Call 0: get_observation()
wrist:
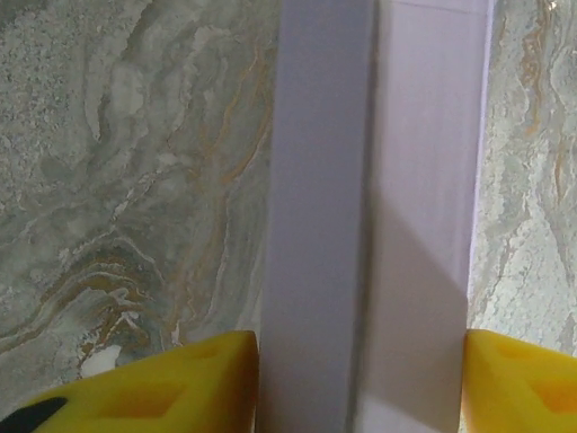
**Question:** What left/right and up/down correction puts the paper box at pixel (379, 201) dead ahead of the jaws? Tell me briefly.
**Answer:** 0.1 in to the right and 1.4 in up.

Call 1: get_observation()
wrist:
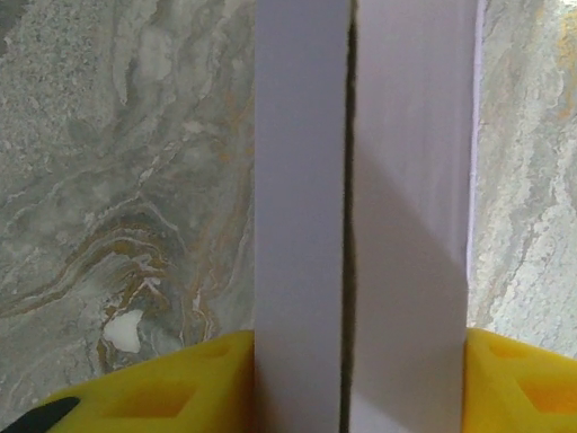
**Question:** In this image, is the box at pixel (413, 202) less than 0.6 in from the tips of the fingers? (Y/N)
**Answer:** N

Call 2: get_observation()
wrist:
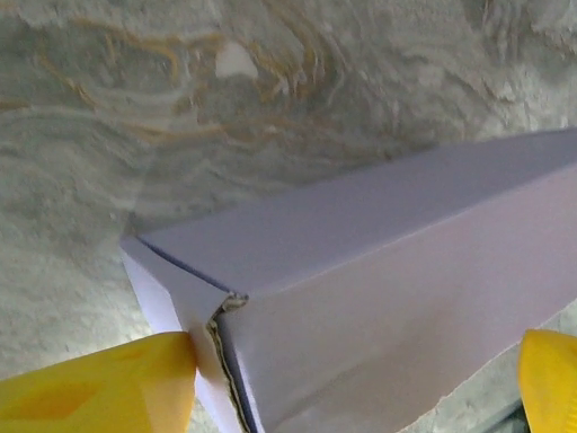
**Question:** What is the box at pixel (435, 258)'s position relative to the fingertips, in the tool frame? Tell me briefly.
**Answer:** Move the gripper 0.7 in to the right, 0.5 in up and 0.7 in forward.

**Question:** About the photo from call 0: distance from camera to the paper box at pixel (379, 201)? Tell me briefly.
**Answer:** It's about 3.0 in away.

